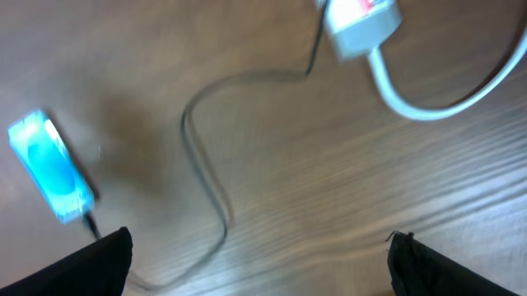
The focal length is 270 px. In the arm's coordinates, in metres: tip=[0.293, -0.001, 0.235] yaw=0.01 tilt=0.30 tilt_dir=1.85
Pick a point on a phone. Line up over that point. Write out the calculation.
Phone: at (35, 140)
Where the gripper would land: (278, 147)
Offset right in the image ≈ -0.333 m
Offset up in the image ≈ 0.006 m
Image right, in the arm's axes = (cos(yaw), sin(yaw)) = (cos(0.01), sin(0.01)) = (1.000, 0.010)
Image up, in the arm's axes = (-sin(yaw), cos(yaw)) = (-0.010, 1.000)
Move = offset right × image right + offset up × image up = -0.333 × (1.000, 0.010) + 0.006 × (-0.010, 1.000) = (-0.333, 0.003) m
New position = tip + move = (0.293, -0.001) + (-0.333, 0.003) = (-0.040, 0.002) m
Distance to move = √((-0.333)² + 0.003²) = 0.333 m
Lined up before moving (within 0.02 m)? 0.333 ≥ 0.02, so no
